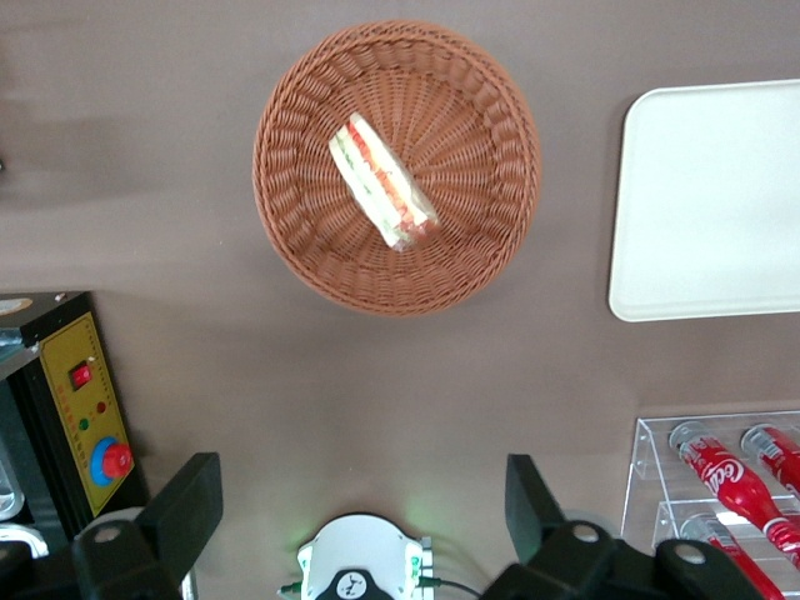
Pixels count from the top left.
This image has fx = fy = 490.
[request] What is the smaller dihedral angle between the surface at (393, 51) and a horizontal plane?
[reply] approximately 66 degrees
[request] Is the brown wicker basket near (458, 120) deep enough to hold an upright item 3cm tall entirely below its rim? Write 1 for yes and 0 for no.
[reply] 1
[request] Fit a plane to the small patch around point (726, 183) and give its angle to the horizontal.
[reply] approximately 0 degrees
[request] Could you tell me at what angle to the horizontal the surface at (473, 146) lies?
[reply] approximately 2 degrees
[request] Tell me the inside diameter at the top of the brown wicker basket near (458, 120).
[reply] approximately 27cm
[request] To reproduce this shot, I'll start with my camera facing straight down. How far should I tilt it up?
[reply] approximately 20 degrees
